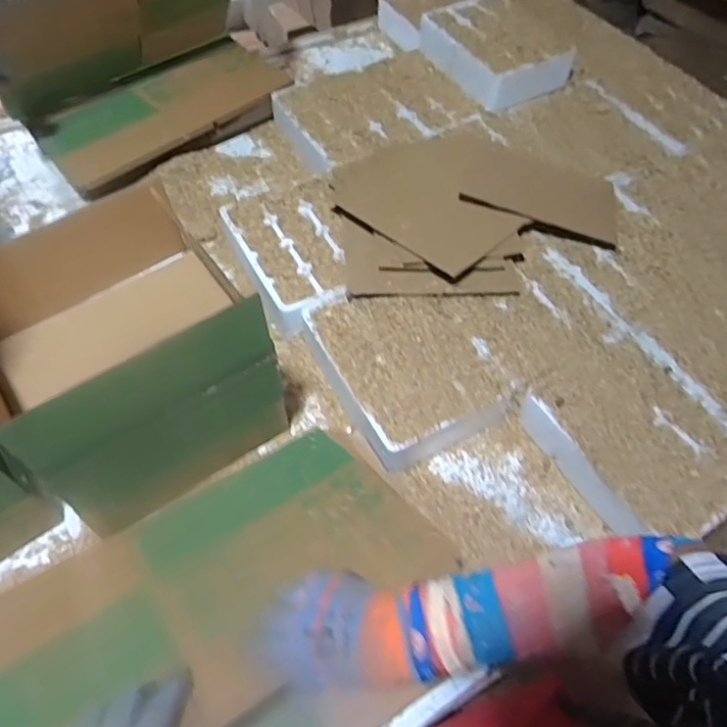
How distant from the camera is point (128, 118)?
103.8 cm

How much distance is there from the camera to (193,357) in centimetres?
55.8

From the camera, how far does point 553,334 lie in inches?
30.50

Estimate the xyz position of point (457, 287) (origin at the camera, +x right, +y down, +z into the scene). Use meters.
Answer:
(0.127, -0.102, 0.799)

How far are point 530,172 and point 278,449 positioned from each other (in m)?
0.602

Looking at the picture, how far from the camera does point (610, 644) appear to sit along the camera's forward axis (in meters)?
0.393

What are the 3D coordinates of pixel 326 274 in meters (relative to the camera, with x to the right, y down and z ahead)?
(-0.052, -0.125, 0.829)

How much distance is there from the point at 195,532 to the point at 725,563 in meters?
0.505

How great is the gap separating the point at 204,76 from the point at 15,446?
858mm

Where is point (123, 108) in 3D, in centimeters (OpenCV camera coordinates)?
(-41.7, -44.2, 103.1)

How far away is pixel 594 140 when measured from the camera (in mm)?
1032

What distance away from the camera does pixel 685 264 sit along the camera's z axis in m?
0.845

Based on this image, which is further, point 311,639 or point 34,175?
point 34,175

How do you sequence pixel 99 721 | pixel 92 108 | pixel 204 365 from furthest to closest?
pixel 92 108
pixel 204 365
pixel 99 721

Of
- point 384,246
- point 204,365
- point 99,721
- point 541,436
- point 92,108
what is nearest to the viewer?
point 99,721

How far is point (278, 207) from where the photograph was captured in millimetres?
911

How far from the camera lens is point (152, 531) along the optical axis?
668 millimetres

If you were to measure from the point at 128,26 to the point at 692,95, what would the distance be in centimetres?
101.6

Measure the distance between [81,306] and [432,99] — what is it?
754 millimetres

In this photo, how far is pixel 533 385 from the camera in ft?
2.423

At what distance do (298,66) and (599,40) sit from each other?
2.069ft

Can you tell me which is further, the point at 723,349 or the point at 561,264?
the point at 561,264

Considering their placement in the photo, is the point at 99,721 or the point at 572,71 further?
the point at 572,71
